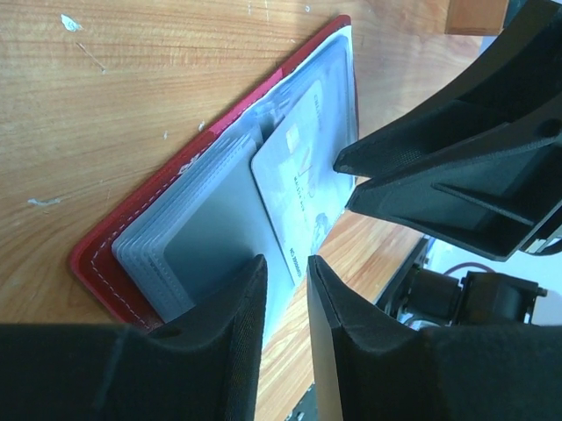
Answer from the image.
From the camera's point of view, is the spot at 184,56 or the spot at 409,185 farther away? spot at 409,185
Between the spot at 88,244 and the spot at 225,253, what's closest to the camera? spot at 88,244
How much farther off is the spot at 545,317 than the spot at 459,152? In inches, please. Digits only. 9.2
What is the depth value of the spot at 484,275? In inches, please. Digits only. 17.3
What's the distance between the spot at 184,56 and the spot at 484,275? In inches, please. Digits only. 17.3
